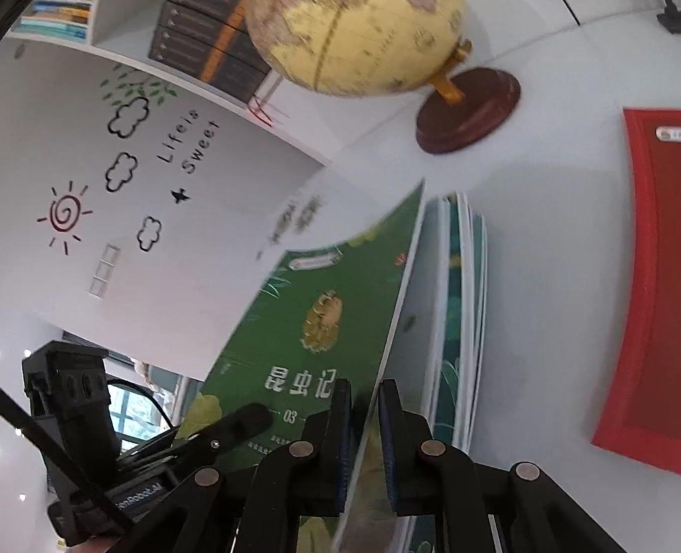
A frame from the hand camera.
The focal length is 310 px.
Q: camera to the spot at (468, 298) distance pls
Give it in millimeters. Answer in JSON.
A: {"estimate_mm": 154}
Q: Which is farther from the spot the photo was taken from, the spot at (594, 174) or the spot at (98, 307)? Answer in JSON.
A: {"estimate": "spot at (98, 307)"}
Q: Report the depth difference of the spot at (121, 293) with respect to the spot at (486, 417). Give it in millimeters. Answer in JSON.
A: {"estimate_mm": 1050}
